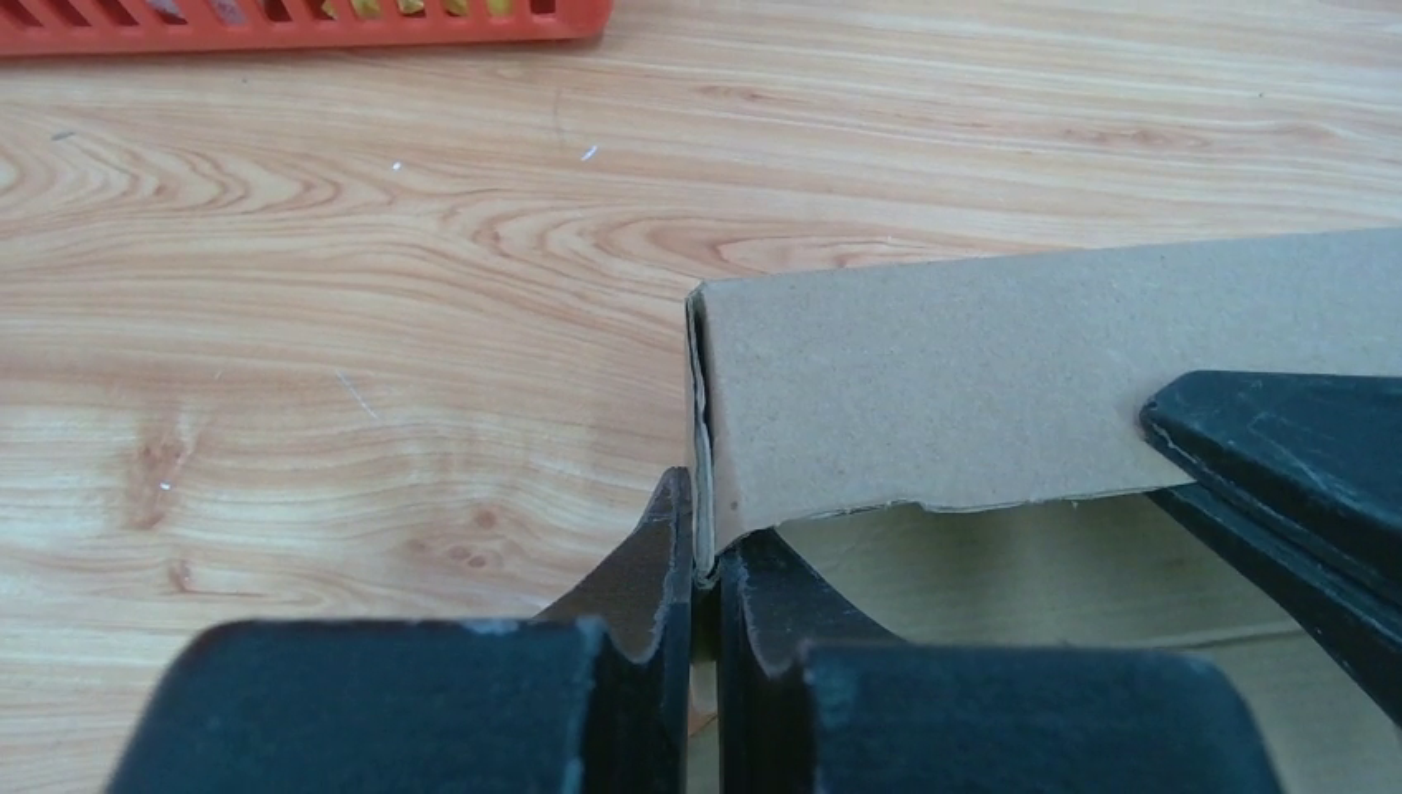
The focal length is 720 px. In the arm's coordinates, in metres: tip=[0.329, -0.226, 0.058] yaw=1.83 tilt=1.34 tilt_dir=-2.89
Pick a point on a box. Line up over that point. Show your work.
Box: pixel (921, 392)
Where the gripper would land: (707, 487)
Gap right in the picture ~ 0.029 m
Gap up in the picture ~ -0.003 m
Picture right, in the arm's axes = (cos(yaw), sin(yaw)) = (cos(1.83), sin(1.83)) = (-0.256, 0.967)
Picture up, in the arm's axes = (-sin(yaw), cos(yaw)) = (-0.967, -0.256)
Move = gap right * picture right + gap up * picture up = 0.029 * (-0.256, 0.967) + (-0.003) * (-0.967, -0.256) = (-0.005, 0.029) m
New position = tip + move = (0.329, -0.226) + (-0.005, 0.029) = (0.324, -0.197) m
Length of the move = sqrt((-0.005)**2 + 0.029**2) = 0.029 m
Already lined up (within 0.02 m)? 0.029 >= 0.02, so no
